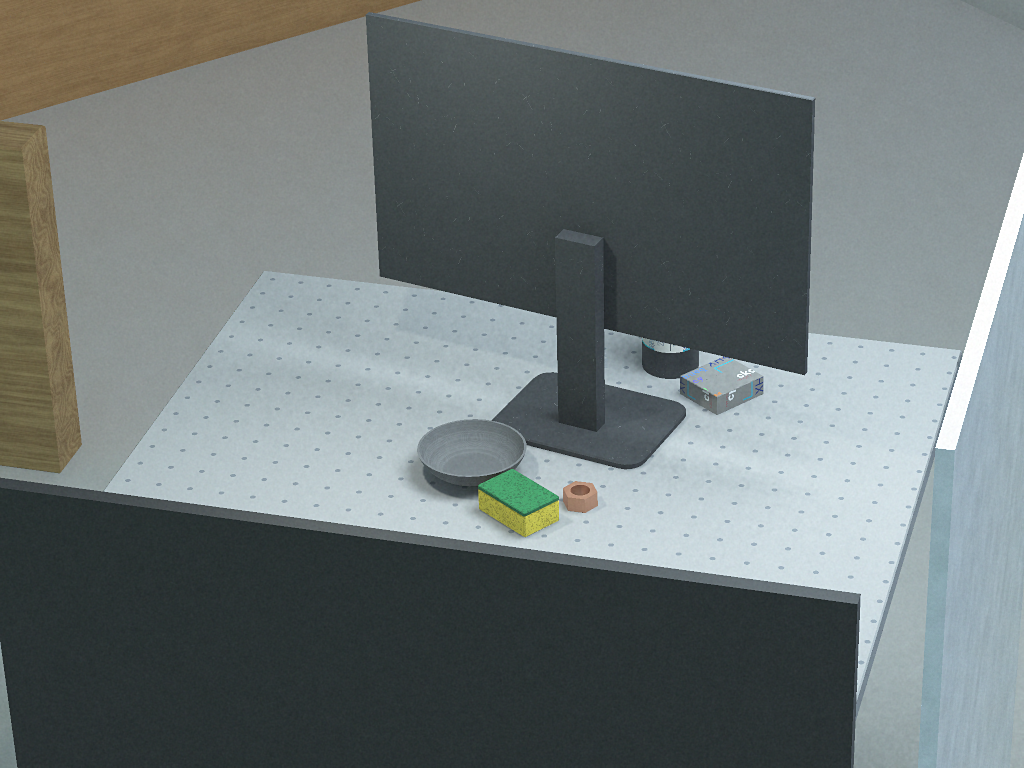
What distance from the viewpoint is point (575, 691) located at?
336.4 cm

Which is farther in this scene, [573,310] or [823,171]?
[823,171]

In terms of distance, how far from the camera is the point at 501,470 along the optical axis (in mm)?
3743

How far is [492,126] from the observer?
3.750 metres

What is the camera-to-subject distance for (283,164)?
21.529ft

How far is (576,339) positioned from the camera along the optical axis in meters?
3.811

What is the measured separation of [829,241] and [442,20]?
1432 millimetres

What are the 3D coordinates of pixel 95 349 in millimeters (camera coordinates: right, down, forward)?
(-814, -67, 5879)

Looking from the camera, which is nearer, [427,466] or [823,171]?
[427,466]

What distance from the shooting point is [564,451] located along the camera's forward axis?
383.4 centimetres

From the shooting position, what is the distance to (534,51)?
366.7 centimetres

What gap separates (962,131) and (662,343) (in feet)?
9.221

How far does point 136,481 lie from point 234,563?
0.442 metres

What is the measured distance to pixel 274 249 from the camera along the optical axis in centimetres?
622.1

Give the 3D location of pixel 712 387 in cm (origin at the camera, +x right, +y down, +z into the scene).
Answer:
(26.1, 0.5, 391.9)

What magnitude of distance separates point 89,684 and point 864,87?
3.667 meters

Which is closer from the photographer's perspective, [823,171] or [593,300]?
[593,300]
